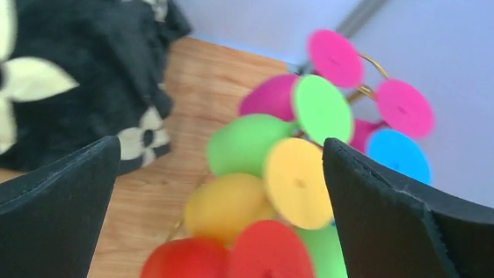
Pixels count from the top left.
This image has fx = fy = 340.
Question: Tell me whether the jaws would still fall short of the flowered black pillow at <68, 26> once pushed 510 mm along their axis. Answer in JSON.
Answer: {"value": false}

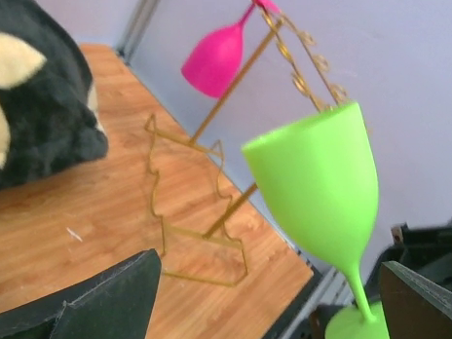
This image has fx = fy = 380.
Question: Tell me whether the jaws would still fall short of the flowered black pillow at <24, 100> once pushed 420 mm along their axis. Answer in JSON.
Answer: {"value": false}

